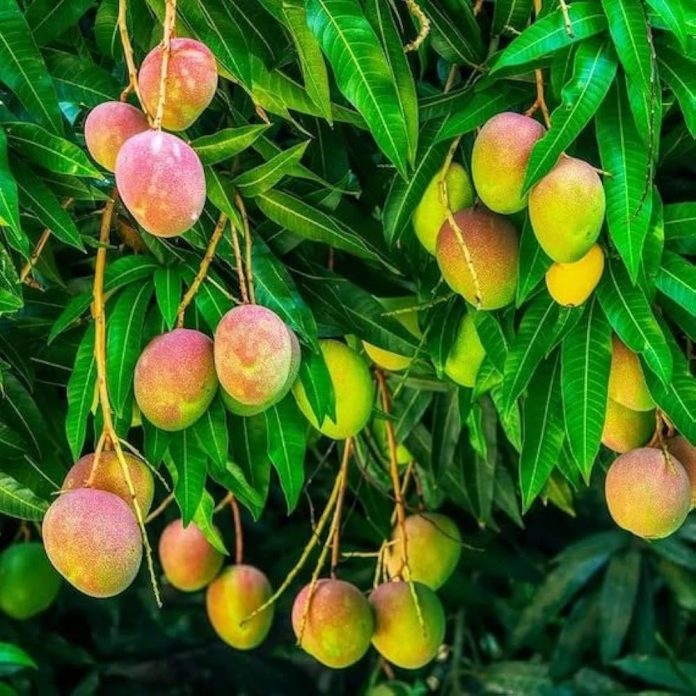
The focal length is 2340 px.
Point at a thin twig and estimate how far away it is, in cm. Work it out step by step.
Location: (201, 269)
Edges: (177, 327), (225, 215)
Apparent size = √((225 - 177)² + (327 - 215)²) = 122 px
Actual size ≈ 11.6 cm
Distance from the camera = focal length × actual size / apparent size = 2340 × 11.6 / 122 = 222.5 cm
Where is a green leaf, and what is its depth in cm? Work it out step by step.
Location: (624, 177)
Edges: (614, 83), (634, 281)
Apparent size = √((634 - 614)² + (281 - 83)²) = 199 px
Actual size ≈ 18.2 cm
Distance from the camera = focal length × actual size / apparent size = 2340 × 18.2 / 199 = 214.0 cm
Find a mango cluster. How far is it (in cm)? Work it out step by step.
Location: (496, 236)
Edges: (422, 198), (596, 238)
Apparent size = √((596 - 422)² + (238 - 198)²) = 179 px
Actual size ≈ 16.8 cm
Distance from the camera = focal length × actual size / apparent size = 2340 × 16.8 / 179 = 219.6 cm
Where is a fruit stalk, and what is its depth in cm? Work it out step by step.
Location: (102, 378)
Edges: (111, 192), (159, 606)
Apparent size = √((159 - 111)² + (606 - 192)²) = 417 px
Actual size ≈ 38.9 cm
Distance from the camera = focal length × actual size / apparent size = 2340 × 38.9 / 417 = 218.3 cm
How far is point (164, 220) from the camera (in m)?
2.02
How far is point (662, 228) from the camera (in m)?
2.21
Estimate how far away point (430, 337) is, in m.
2.47
